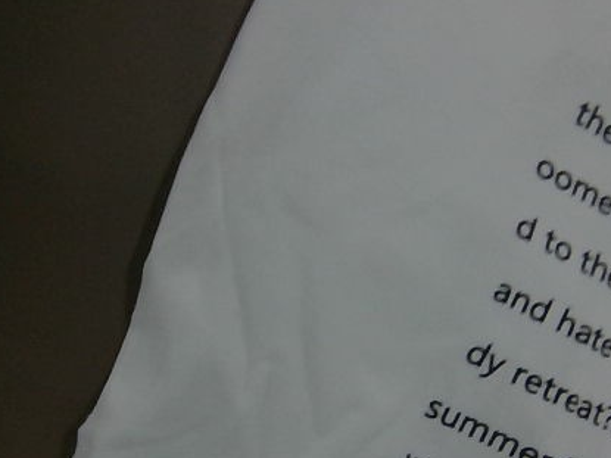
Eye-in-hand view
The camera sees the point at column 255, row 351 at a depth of 8 in.
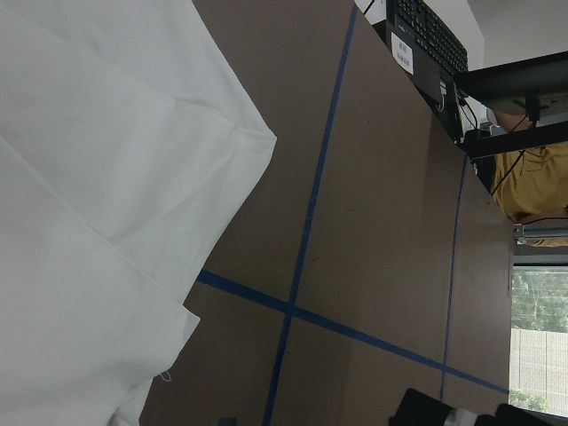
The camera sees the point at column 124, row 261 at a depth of 11 in.
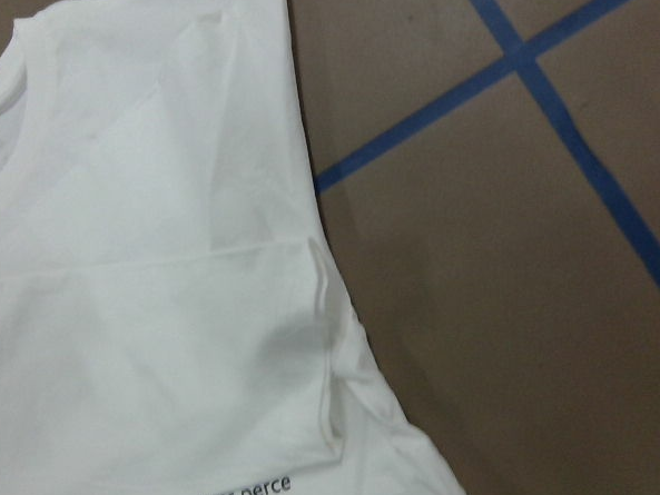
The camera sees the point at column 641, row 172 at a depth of 9 in.
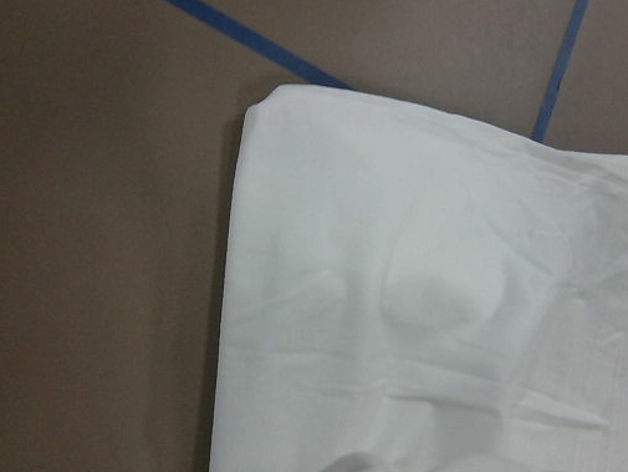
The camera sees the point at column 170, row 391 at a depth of 12 in.
